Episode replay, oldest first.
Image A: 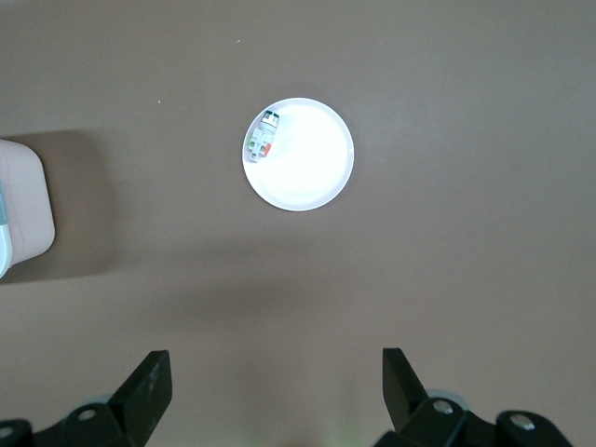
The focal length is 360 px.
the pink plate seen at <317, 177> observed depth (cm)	61
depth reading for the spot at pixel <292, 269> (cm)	64
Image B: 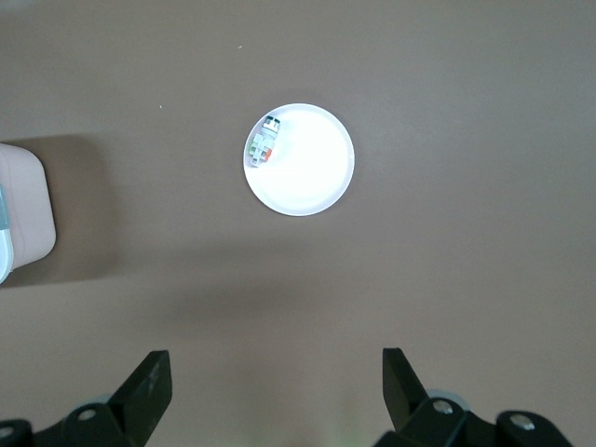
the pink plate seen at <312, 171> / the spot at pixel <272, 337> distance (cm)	31
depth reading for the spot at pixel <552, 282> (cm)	63
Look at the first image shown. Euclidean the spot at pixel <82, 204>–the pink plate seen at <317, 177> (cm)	42
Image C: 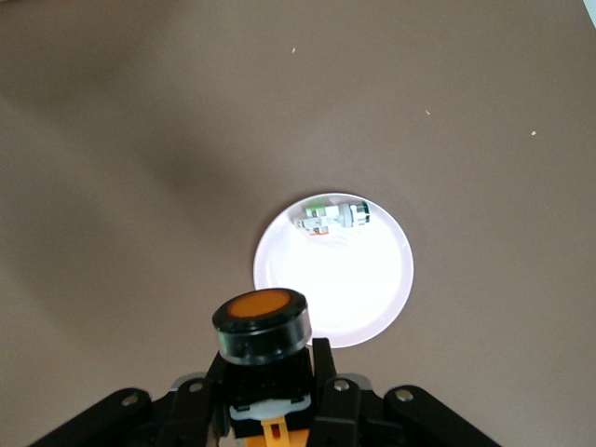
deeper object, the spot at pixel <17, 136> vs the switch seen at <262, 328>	spot at pixel <17, 136>
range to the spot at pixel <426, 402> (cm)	10
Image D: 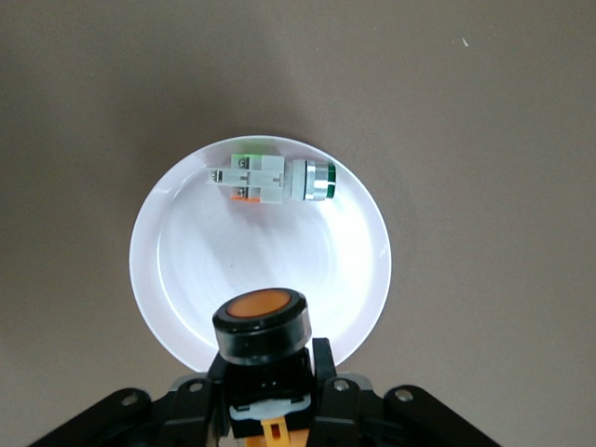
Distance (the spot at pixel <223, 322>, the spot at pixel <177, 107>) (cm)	18
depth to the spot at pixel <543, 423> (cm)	30
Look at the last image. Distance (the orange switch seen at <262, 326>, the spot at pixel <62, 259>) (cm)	22
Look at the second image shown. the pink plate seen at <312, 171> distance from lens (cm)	61
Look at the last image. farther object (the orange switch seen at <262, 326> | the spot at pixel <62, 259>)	spot at pixel <62, 259>
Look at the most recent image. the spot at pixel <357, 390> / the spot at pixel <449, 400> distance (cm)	23
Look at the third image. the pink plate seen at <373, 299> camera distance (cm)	43
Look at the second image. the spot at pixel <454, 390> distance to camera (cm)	65
